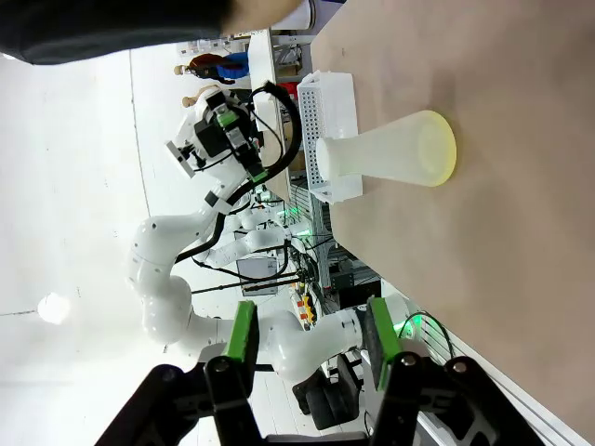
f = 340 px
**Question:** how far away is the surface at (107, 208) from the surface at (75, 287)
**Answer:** 4.5 feet

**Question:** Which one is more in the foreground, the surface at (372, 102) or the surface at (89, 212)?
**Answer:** the surface at (372, 102)

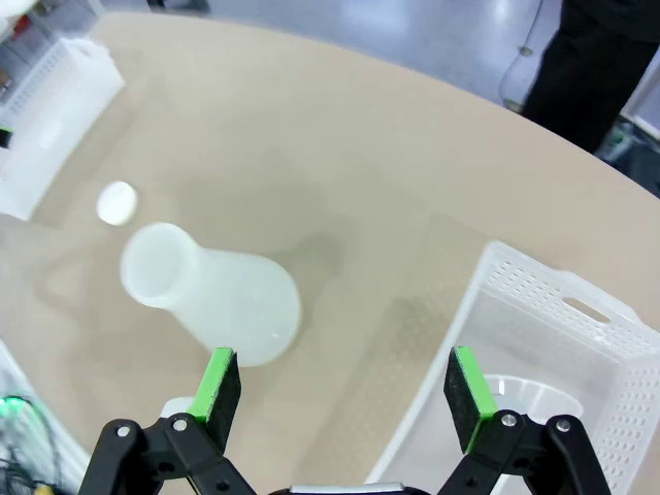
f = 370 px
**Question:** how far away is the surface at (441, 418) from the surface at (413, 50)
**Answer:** 5.1 feet

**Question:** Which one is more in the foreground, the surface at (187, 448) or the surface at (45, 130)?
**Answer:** the surface at (187, 448)

